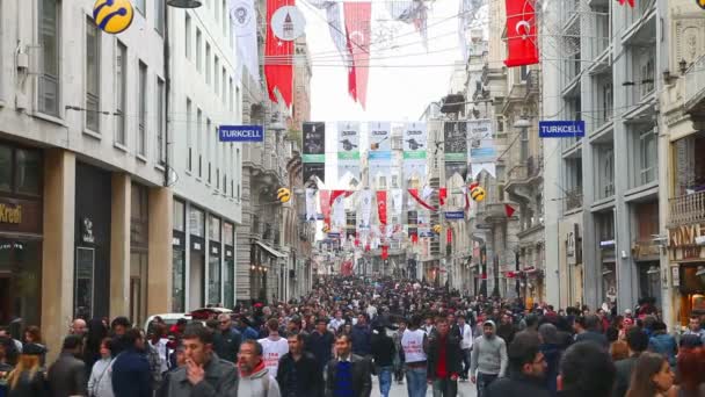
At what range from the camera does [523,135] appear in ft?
169

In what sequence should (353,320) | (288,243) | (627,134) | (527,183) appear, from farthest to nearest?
(288,243), (527,183), (627,134), (353,320)

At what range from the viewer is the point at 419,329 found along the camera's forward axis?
1817 cm

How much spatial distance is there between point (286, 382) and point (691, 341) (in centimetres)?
450

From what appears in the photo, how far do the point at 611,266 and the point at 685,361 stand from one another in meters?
31.3

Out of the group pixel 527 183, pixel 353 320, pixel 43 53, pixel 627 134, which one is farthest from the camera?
pixel 527 183

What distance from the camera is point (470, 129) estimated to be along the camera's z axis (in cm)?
4188

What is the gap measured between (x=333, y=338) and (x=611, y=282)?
21.3m

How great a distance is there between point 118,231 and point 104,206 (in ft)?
2.97

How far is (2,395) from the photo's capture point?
10.8m

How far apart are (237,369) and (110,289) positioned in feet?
59.9

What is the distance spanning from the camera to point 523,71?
2024 inches

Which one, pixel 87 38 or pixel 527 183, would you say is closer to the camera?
pixel 87 38

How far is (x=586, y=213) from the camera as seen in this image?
128 ft

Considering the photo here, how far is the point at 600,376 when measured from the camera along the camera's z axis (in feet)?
19.0

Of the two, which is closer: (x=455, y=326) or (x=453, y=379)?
(x=453, y=379)

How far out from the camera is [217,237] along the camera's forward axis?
42.9 metres

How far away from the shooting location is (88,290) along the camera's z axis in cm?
2397

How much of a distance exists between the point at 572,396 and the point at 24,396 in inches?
230

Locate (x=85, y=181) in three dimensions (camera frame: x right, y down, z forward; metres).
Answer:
(-5.80, -0.36, 23.98)

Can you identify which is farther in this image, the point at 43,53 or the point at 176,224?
the point at 176,224

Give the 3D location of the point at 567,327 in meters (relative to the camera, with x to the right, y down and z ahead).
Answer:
(3.44, 2.07, 17.69)

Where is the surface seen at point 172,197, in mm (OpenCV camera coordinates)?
(-5176, -17, 31750)
